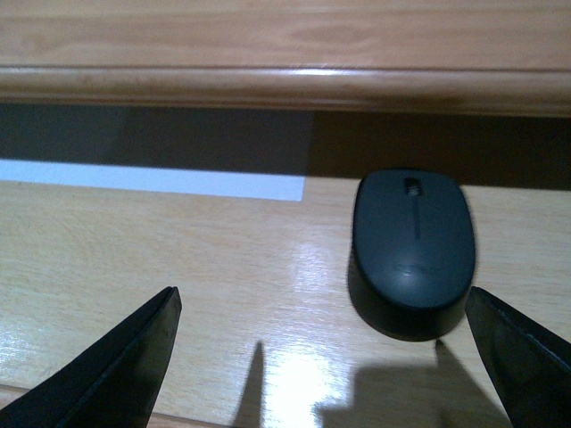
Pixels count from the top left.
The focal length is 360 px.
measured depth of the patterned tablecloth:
patterned tablecloth not found
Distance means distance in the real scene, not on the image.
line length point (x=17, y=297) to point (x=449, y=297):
235 mm
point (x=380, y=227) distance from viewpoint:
170 mm
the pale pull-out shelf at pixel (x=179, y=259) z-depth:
205 mm
